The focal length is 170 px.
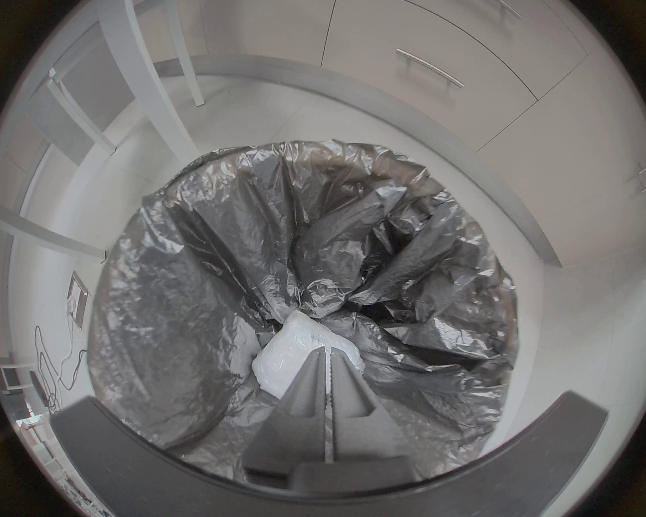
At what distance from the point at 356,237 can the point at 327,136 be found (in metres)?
0.415

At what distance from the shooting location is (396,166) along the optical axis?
71mm

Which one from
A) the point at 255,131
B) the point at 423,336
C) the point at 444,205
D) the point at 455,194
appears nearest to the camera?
the point at 444,205

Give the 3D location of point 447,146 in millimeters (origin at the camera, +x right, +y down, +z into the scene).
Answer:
(376, -336, 398)

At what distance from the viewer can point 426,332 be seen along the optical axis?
0.091 m

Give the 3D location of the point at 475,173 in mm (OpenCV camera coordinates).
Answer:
(503, -278, 425)

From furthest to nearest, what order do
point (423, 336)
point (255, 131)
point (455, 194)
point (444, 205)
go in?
point (455, 194) → point (255, 131) → point (423, 336) → point (444, 205)

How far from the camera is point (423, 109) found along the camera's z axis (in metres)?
0.304

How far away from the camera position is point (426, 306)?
0.296 ft

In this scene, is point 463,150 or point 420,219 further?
point 463,150

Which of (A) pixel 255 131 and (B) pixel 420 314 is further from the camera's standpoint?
(A) pixel 255 131

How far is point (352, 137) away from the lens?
1.281ft

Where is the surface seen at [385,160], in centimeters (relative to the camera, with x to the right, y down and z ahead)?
(2.8, -4.4, 7.1)

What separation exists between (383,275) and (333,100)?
58.2 centimetres

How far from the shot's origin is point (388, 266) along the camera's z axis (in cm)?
9.4

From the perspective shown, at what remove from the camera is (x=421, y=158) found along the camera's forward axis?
42.1 cm

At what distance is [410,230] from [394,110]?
52.5cm

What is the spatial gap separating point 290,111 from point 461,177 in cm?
56.0

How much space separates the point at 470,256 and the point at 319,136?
0.428 meters

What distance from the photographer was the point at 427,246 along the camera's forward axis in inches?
3.13

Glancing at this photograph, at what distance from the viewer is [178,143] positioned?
0.156 m

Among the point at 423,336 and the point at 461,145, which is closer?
the point at 423,336

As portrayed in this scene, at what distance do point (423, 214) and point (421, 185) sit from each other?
14 millimetres
